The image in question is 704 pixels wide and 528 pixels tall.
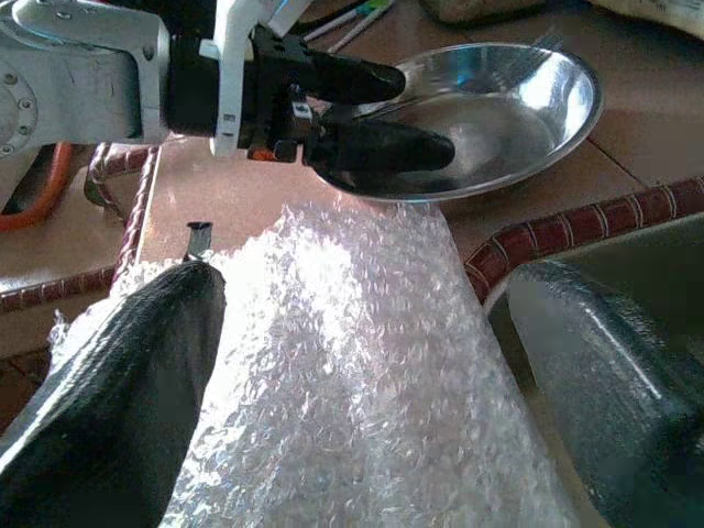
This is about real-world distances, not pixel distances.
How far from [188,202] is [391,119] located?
153 millimetres

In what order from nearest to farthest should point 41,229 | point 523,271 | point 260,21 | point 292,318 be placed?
point 523,271 → point 292,318 → point 260,21 → point 41,229

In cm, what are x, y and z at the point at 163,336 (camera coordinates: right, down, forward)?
(-2.9, 1.2, 6.8)

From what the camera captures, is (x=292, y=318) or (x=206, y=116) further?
(x=206, y=116)

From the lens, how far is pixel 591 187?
9.59 inches

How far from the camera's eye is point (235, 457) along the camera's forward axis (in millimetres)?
138

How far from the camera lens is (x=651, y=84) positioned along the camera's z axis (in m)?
0.30

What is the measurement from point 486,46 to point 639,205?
0.482ft

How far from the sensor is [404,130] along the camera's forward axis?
23.8 cm

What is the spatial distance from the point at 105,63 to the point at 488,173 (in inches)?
7.96

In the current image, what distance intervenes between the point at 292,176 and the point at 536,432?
225 mm

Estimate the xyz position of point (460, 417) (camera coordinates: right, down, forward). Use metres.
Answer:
(0.032, 0.047, 0.127)

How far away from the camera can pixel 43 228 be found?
52.7 centimetres

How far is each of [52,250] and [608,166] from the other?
545 mm

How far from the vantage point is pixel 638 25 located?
36.3cm

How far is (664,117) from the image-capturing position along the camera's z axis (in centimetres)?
27.6

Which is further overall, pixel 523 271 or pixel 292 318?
pixel 292 318

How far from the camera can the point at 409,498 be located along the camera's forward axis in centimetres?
11.9

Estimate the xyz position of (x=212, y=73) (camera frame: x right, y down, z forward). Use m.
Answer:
(-0.064, -0.084, 0.203)

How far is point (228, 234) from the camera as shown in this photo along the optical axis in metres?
0.27

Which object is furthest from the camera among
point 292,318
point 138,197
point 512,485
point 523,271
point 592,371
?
point 138,197

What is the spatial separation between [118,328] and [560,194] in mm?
237
